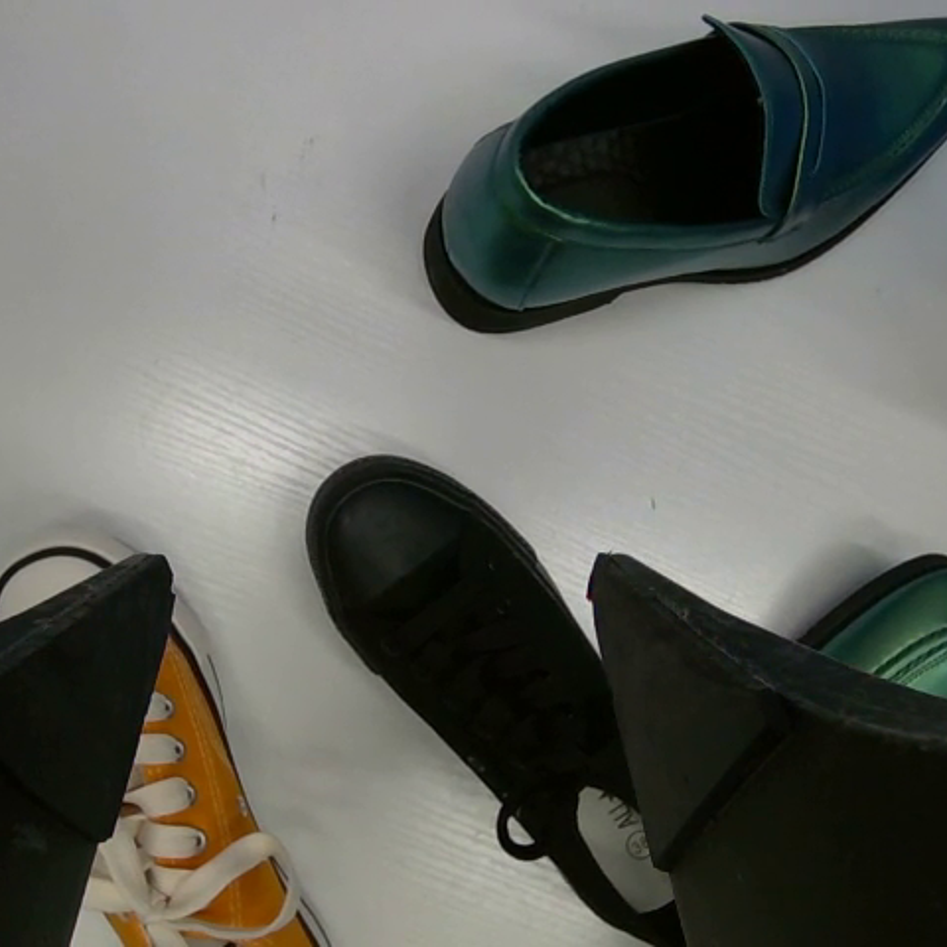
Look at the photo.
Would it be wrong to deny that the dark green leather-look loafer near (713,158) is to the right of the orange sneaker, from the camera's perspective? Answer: Yes
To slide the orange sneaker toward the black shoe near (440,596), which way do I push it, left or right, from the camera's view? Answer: Right
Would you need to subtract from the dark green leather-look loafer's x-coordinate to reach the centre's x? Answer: Yes
